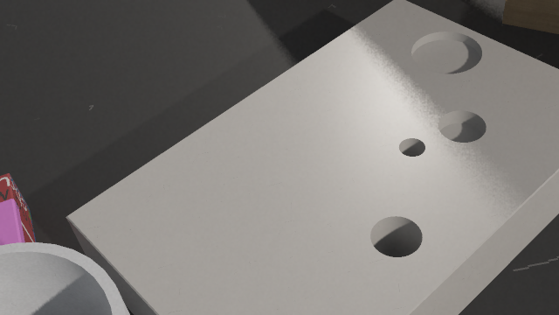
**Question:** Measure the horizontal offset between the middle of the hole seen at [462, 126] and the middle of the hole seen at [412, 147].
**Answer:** around 2 cm

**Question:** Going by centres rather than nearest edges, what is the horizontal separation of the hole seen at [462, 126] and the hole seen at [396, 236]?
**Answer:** around 6 cm

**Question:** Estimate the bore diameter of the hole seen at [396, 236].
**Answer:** around 2 cm

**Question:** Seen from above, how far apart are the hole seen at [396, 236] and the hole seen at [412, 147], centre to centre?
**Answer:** around 4 cm

